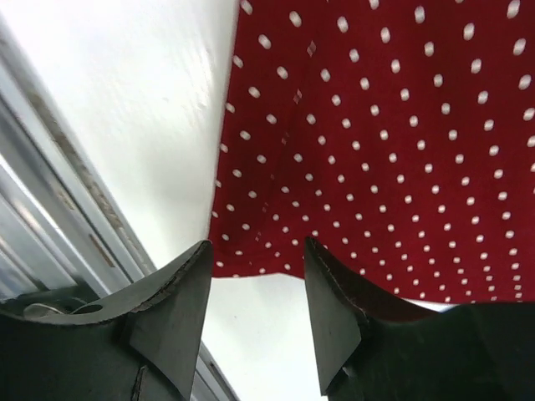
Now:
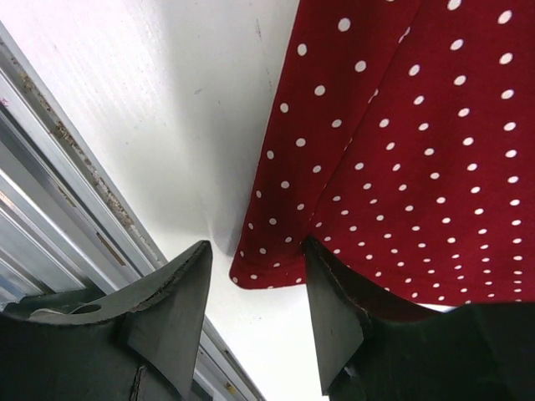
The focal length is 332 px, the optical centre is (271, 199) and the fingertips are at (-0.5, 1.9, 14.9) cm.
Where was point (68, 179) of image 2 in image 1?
[67, 182]
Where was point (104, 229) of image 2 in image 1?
[97, 230]
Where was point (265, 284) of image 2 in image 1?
[231, 272]
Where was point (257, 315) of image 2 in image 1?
[232, 313]
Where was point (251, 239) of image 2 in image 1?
[213, 227]
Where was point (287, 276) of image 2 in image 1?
[250, 265]
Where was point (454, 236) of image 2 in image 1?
[392, 224]
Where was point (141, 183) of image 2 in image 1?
[126, 184]
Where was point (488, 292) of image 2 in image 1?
[439, 284]
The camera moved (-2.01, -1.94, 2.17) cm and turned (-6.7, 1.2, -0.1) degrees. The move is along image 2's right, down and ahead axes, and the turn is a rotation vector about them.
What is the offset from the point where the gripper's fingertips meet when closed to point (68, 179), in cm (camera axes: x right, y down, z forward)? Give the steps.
Same point in image 1: (67, 182)
Lens distortion: small
With the camera's turn undone = (67, 182) rotated by (6.7, -1.2, 0.1) degrees = (55, 142)
Parallax in y = 142 − 179 = -37 px
Pixels from centre = 142 − 199 = -57 px
Depth = (focal length × move down − pixels from centre × move ahead) / parallax = (332 × (-1.94) − (-57) × 2.17) / (-37) = (-644.08 − (-123.69)) / (-37) = -520.39 / (-37) = 14.1 cm
Right of the camera ≈ -8.8 cm
Down from the camera ≈ -0.9 cm
From the fingertips = (right, down, depth) − fingertips = (-8.8, -0.9, 14.1) − (-0.5, 1.9, 14.9) = (-8.3, -2.8, -0.8) cm
Would closing now pinch that exact spot? no
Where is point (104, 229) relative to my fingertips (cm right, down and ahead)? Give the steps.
Same point in image 1: (97, 230)
Lens distortion: small
With the camera's turn undone = (97, 230) rotated by (6.7, -1.2, 0.1) degrees = (89, 191)
Parallax in y = 191 − 229 = -38 px
Pixels from centre = 191 − 199 = -8 px
Depth = (focal length × move down − pixels from centre × move ahead) / parallax = (332 × (-1.94) − (-8) × 2.17) / (-38) = (-644.08 − (-17.36)) / (-38) = -626.72 / (-38) = 16.5 cm
Right of the camera = (x − centre x) × depth / focal length = (104 − 271) × 16.5 / 332 = -8.3 cm
Down from the camera = (y − centre y) × depth / focal length = (229 − 199) × 16.5 / 332 = 1.5 cm
From the fingertips = (right, down, depth) − fingertips = (-8.3, 1.5, 16.5) − (-0.5, 1.9, 14.9) = (-7.8, -0.4, 1.6) cm
Would closing now pinch that exact spot? no
